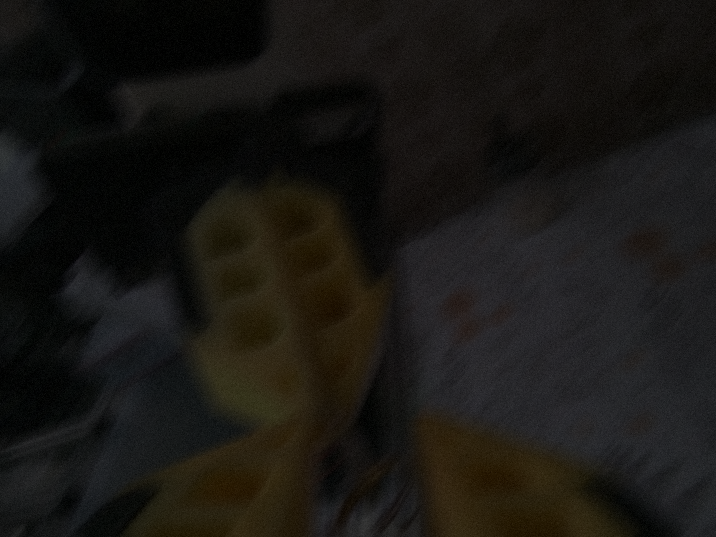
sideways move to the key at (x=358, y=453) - 2 mm left.
